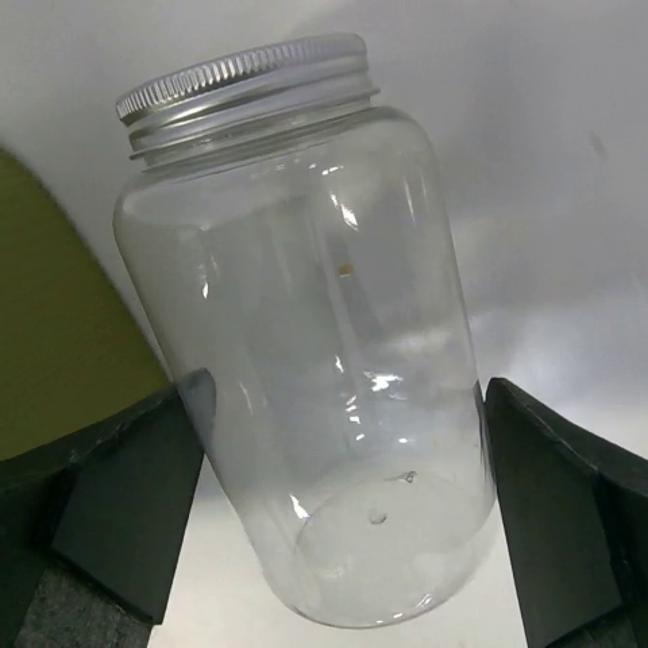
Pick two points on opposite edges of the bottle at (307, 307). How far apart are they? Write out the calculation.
Actual span ≈ 12.8 cm
Opposite edges: (232, 54), (401, 619)
Apparent span = √((401 - 232)² + (619 - 54)²) = 590 px
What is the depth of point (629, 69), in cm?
12.8
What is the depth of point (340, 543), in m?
0.125
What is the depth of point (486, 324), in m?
0.169
